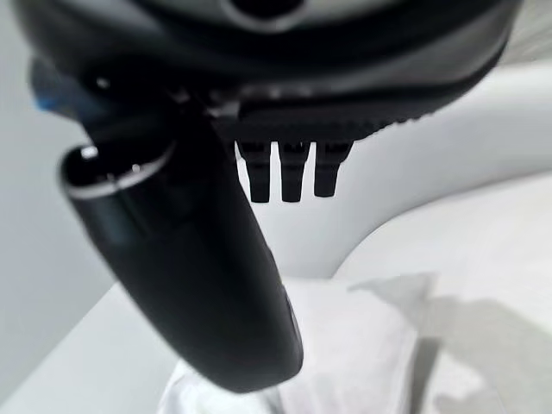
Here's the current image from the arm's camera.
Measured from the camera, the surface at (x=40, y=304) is 56 cm away.
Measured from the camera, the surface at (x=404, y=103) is 7 cm away.
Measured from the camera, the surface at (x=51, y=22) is 5 cm away.
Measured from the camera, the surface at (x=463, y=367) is 27 cm away.
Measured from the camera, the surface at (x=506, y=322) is 29 cm away.
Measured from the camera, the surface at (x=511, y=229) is 36 cm away.
